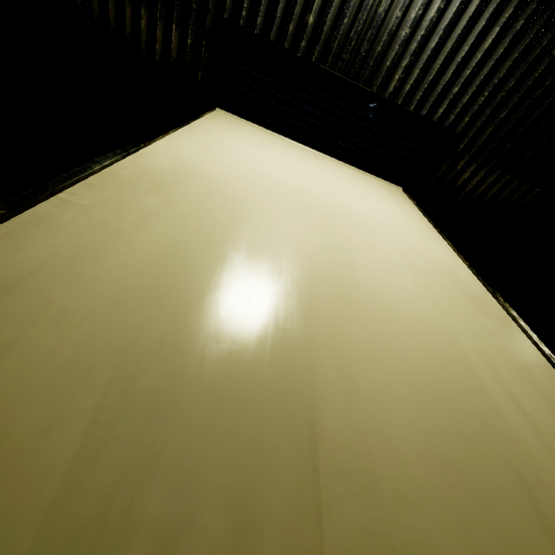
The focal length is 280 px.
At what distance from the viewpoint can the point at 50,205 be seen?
1.06 m

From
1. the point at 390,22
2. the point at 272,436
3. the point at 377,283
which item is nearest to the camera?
the point at 272,436

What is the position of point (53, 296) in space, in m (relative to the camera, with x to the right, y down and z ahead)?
(-0.63, 0.05, 0.79)

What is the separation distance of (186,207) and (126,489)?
117 cm

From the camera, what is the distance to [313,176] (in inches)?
106

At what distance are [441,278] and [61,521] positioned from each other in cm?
213

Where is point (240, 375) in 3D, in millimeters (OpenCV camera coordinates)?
(-108, 286, 813)

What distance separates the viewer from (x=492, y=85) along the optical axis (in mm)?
3053

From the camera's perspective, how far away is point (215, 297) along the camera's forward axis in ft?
3.31

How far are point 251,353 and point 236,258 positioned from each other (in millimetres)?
486

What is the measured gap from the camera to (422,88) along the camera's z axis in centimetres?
313

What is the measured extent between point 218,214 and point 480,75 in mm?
3483

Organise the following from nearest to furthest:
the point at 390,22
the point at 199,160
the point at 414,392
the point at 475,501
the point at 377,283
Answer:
1. the point at 475,501
2. the point at 414,392
3. the point at 377,283
4. the point at 199,160
5. the point at 390,22

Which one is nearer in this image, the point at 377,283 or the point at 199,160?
the point at 377,283

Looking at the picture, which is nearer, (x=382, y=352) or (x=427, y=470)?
(x=427, y=470)

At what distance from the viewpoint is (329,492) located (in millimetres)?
666

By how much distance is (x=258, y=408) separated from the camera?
0.76 meters

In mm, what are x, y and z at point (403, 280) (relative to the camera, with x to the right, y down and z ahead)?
(766, 18, 1686)

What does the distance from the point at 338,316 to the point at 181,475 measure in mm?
804

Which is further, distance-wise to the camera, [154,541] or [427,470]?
[427,470]

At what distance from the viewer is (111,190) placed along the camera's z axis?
1.28 meters

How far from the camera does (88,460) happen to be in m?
0.55

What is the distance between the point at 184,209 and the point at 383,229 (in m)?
1.60
